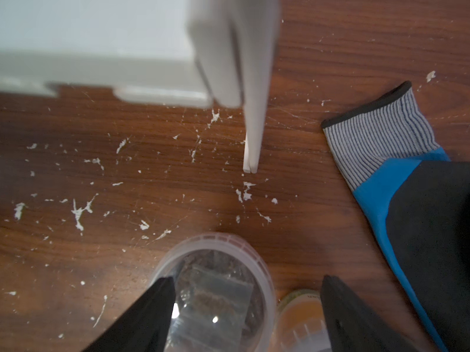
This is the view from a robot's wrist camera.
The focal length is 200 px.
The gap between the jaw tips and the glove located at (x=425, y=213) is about 14.9 centimetres.
